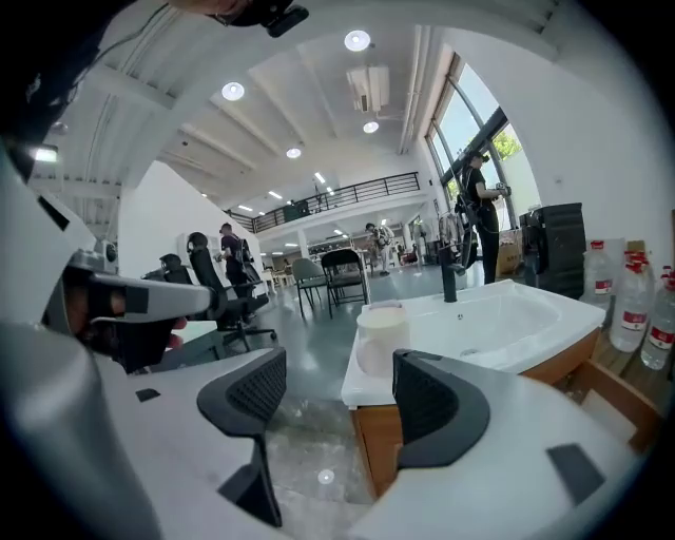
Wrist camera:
How far away does point [344, 138] sit from the point where this was shot?
(1) 1.41 meters
(2) 3.31 meters
(3) 5.08 meters
(4) 2.16 meters
-> 3
Which object has the greater depth, point [430, 137] or point [200, 242]?
(1) point [200, 242]
(2) point [430, 137]
-> 2
In three-dimensional space, how far apart are point [236, 270] and point [430, 137]?
(1) 24.24 meters
(2) 6.59 meters
(3) 3.44 meters
(4) 12.64 meters
-> 2
Camera-to-point [232, 179] range?
(1) 3.86 meters
(2) 2.53 meters
(3) 1.66 meters
(4) 5.88 meters
-> 4
Tell me: point [435, 315] or point [334, 308], which is nearer the camera?
(1) point [435, 315]
(2) point [334, 308]
-> 1
